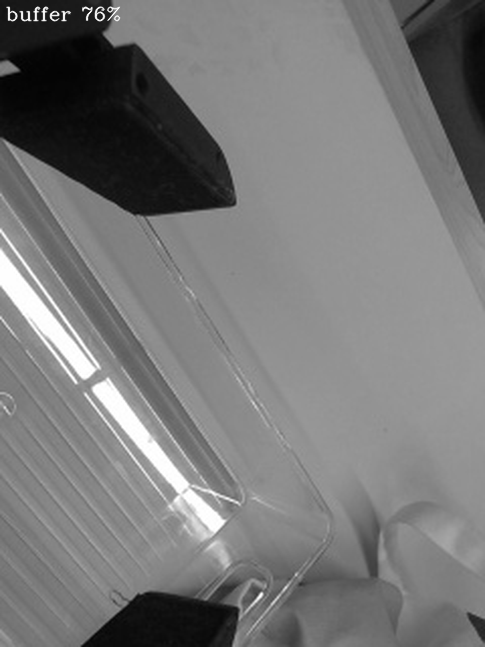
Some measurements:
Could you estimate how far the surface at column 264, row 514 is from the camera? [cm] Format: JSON {"answer_cm": 26.2}
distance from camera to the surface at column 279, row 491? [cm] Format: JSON {"answer_cm": 27.0}
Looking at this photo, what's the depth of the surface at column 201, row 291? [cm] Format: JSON {"answer_cm": 26.1}
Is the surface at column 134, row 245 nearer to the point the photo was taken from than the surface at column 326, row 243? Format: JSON {"answer": true}
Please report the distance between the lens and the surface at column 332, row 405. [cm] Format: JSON {"answer_cm": 30.3}
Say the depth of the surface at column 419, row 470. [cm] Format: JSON {"answer_cm": 34.1}
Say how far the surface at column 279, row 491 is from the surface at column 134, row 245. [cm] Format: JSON {"answer_cm": 17.2}
